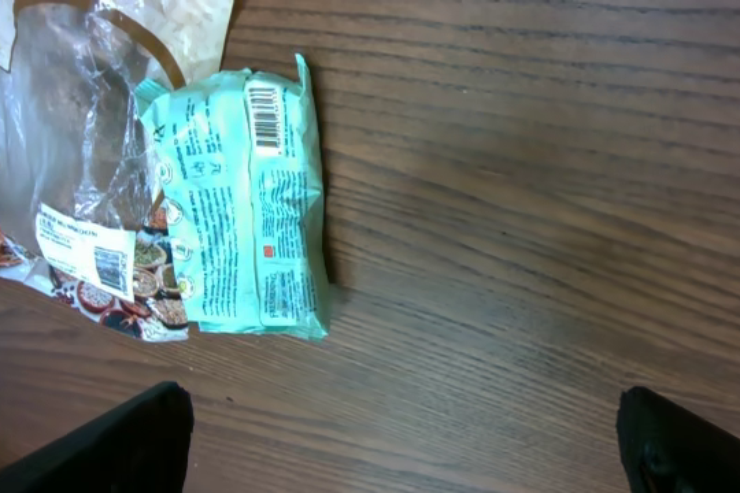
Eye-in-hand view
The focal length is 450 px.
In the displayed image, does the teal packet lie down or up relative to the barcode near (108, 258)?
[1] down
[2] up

2

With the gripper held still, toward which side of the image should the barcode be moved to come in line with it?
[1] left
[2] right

2

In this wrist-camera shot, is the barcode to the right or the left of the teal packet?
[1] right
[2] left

2

